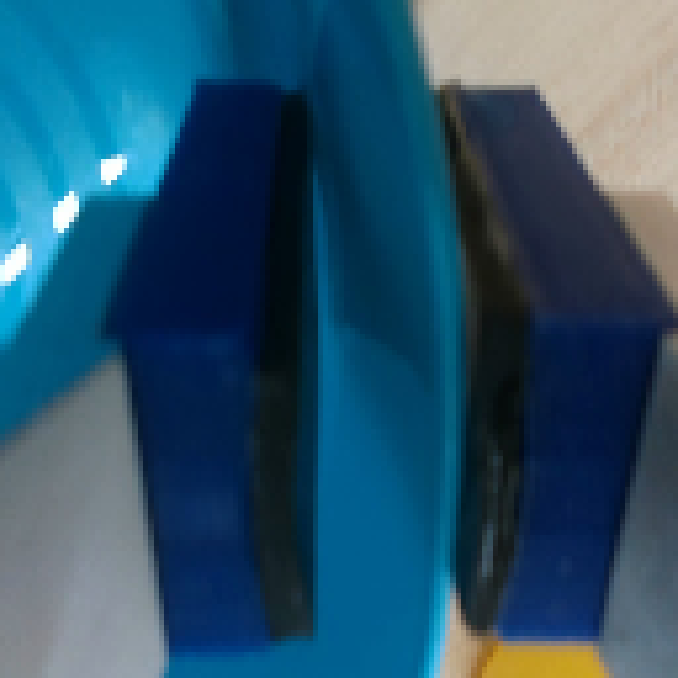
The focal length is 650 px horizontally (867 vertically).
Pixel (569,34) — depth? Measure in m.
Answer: I'd say 0.103 m.
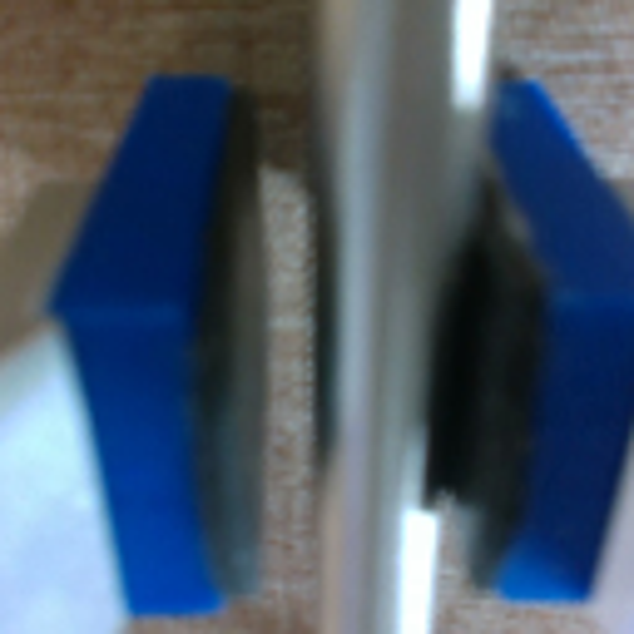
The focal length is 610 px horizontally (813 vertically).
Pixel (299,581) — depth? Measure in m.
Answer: I'd say 0.125 m.
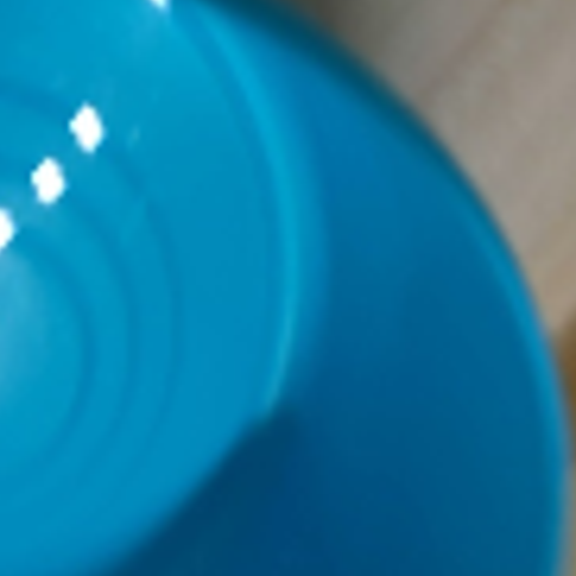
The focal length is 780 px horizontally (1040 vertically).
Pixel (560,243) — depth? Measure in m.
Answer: I'd say 0.139 m.
